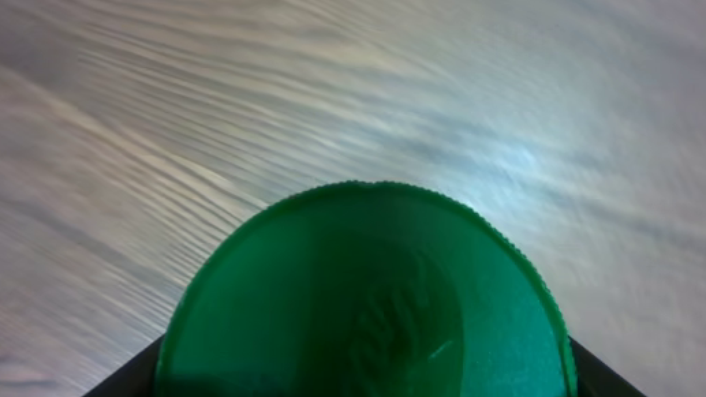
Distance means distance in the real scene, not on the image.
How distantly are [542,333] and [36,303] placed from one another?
1.092 ft

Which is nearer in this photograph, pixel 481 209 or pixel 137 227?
pixel 481 209

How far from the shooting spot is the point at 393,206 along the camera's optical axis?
7.2cm

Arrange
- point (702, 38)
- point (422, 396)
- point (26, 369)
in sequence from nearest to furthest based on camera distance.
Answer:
1. point (422, 396)
2. point (702, 38)
3. point (26, 369)

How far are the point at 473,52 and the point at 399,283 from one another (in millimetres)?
242

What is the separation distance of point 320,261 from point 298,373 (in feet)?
0.06

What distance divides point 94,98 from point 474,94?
0.25 m

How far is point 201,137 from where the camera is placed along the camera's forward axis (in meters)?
0.29

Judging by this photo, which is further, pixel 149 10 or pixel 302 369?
pixel 149 10

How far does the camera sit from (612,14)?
266 millimetres

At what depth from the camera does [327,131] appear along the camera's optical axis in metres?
0.28

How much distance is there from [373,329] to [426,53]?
9.52 inches

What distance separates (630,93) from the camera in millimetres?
264

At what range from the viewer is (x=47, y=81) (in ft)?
0.99

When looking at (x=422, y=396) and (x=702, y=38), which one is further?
(x=702, y=38)

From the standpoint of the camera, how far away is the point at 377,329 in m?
0.07

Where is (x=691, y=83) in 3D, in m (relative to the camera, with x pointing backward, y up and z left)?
(-0.260, 0.072, -0.213)

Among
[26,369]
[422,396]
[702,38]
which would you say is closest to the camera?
[422,396]

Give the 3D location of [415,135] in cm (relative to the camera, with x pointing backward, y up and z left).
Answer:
(-27.7, 4.0, -4.0)

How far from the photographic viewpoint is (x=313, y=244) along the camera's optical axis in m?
0.07

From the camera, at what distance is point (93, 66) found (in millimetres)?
299

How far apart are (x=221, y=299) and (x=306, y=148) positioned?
0.22 m

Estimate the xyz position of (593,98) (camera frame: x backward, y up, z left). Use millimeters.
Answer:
(-266, 63, -151)
